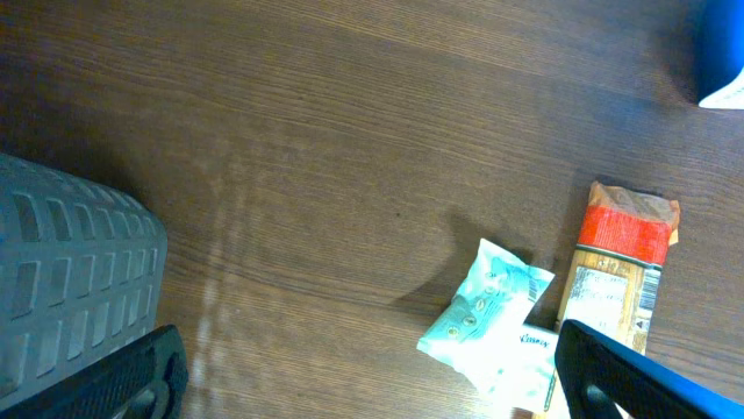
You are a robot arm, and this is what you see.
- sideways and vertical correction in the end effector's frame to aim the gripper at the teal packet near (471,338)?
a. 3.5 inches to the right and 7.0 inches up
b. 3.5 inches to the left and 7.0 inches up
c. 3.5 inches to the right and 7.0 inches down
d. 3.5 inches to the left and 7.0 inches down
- c.
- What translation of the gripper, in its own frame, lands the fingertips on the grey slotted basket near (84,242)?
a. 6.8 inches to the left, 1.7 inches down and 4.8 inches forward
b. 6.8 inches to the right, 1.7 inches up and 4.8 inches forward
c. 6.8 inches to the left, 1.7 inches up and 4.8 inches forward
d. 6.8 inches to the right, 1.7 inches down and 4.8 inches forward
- a.
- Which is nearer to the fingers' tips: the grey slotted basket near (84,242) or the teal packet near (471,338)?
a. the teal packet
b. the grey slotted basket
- b.
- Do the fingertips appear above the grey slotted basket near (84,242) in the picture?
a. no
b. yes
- a.
